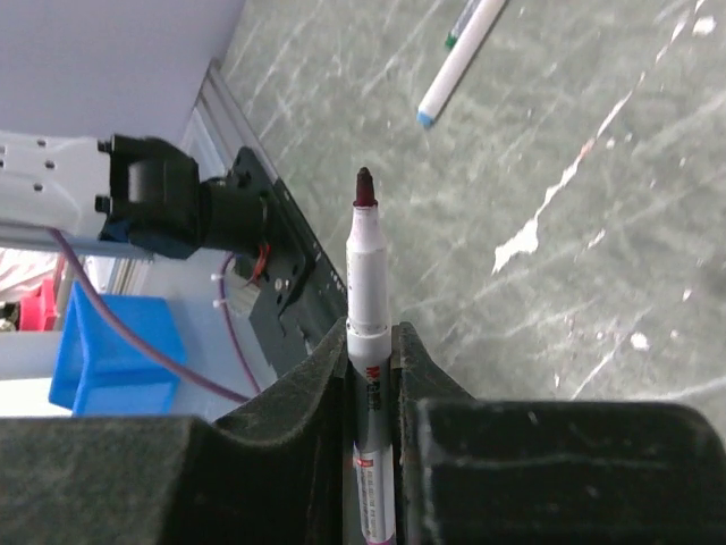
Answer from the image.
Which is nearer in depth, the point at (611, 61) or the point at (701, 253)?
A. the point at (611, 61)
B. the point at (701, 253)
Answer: B
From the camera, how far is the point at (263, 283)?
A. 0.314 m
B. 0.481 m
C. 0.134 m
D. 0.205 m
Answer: B
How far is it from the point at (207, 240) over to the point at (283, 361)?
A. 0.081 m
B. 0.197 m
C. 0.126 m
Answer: C
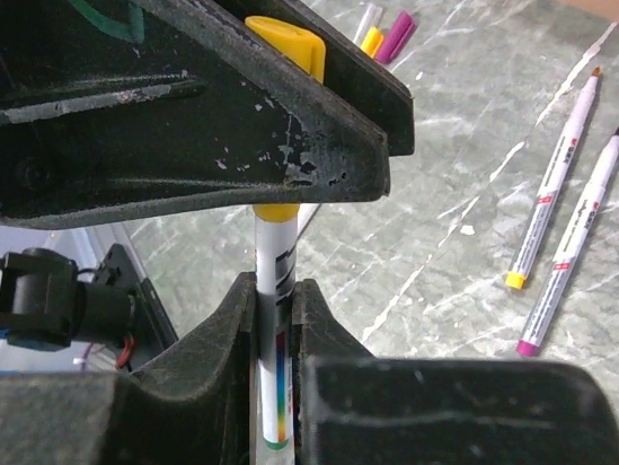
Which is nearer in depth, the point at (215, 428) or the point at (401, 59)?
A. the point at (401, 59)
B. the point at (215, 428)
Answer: B
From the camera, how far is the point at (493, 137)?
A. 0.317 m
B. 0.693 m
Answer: A
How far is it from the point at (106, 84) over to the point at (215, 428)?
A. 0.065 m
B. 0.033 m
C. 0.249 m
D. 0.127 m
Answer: A
